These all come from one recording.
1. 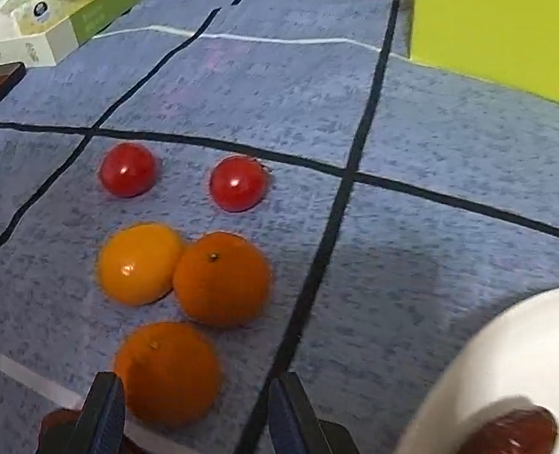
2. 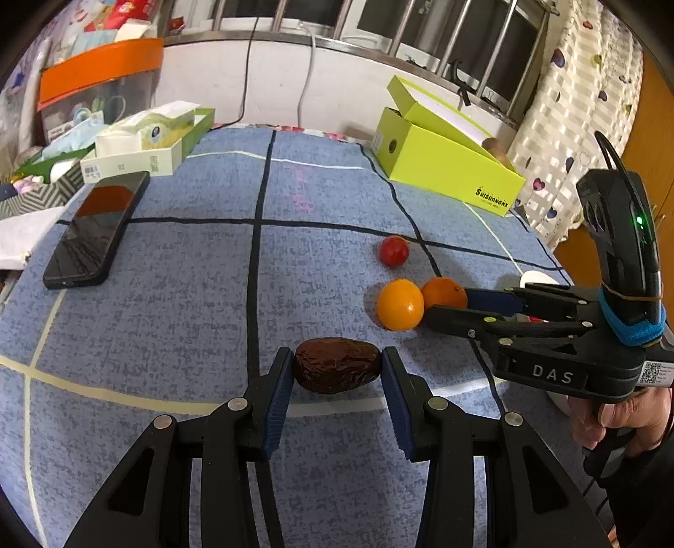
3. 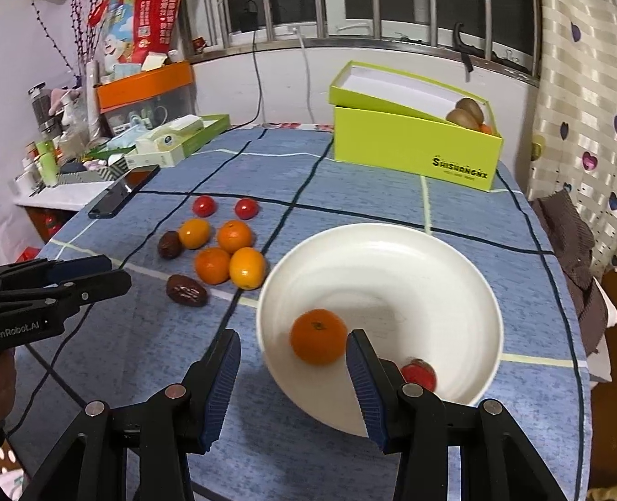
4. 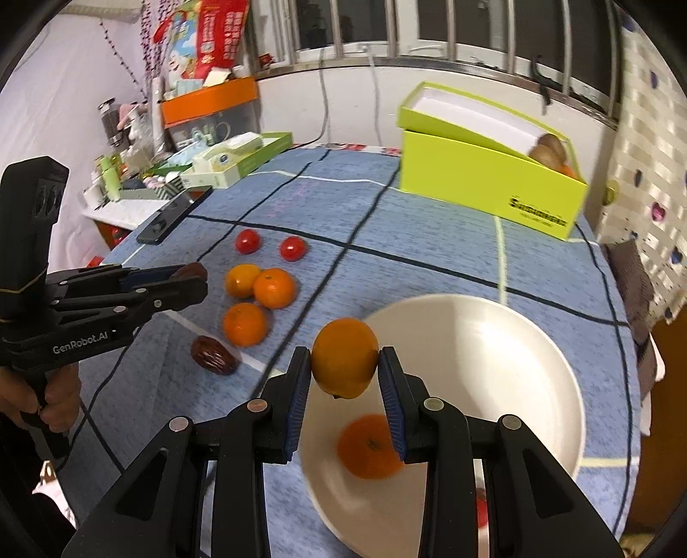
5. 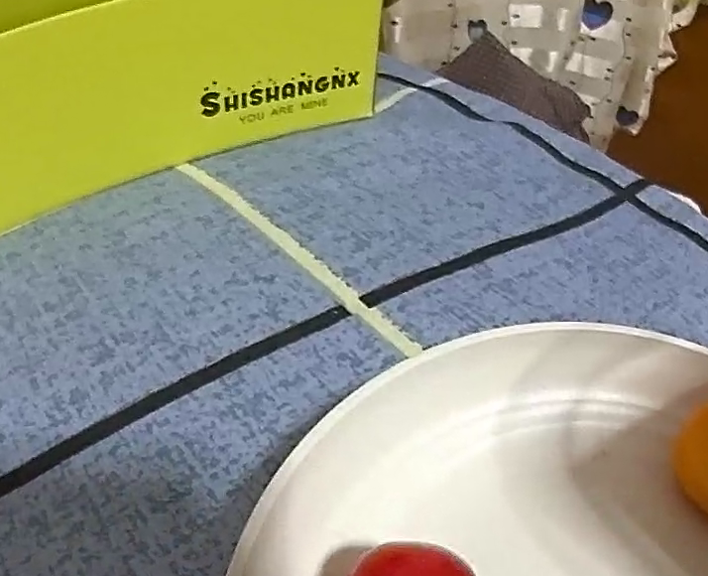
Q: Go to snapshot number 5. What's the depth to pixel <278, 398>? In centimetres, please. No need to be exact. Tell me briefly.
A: 18 centimetres, roughly.
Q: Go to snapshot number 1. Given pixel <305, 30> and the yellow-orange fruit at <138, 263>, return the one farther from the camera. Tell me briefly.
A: Looks like pixel <305, 30>.
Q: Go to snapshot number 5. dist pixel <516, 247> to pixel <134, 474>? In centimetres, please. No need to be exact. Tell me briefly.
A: Just about 17 centimetres.
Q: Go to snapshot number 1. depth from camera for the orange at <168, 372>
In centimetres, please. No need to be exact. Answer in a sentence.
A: The camera is 13 centimetres from the orange at <168, 372>.
